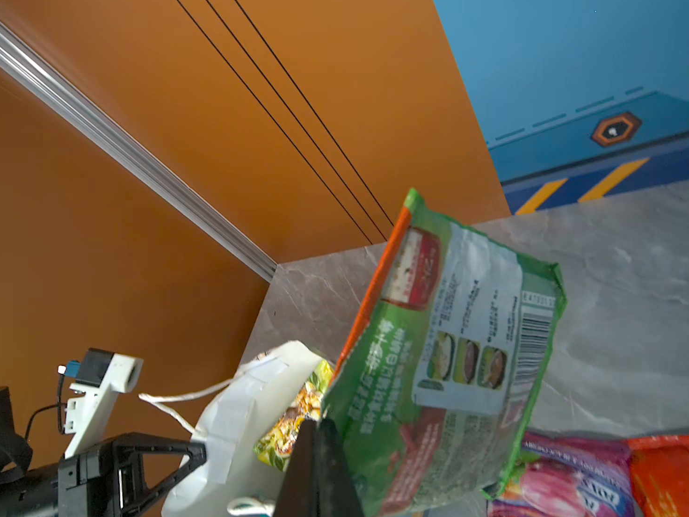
<question>Looking at this photo, what's the depth of the spot at pixel (81, 10)?</question>
<answer>Approximately 17.1 inches.</answer>
<question>How far does the spot at pixel (176, 87) sit from the spot at pixel (550, 82)?</question>
<answer>Approximately 21.4 inches.</answer>
<question>Tell which is farther away: the spot at pixel (116, 100) or the spot at pixel (353, 464).</question>
<answer>The spot at pixel (116, 100) is the more distant one.</answer>
<question>Who's closer to the camera, the spot at pixel (62, 266) or the spot at pixel (550, 82)?</question>
<answer>The spot at pixel (550, 82), I think.</answer>
<question>Distance of the spot at pixel (612, 317) from the lens?</question>
<answer>The spot at pixel (612, 317) sits about 16.3 inches away.</answer>
<question>In this image, is the spot at pixel (176, 87) over 30 inches away from the camera?</question>
<answer>No</answer>
<question>what's the real distance the spot at pixel (612, 317) to the spot at pixel (353, 464)</question>
<answer>Close to 17.6 inches.</answer>
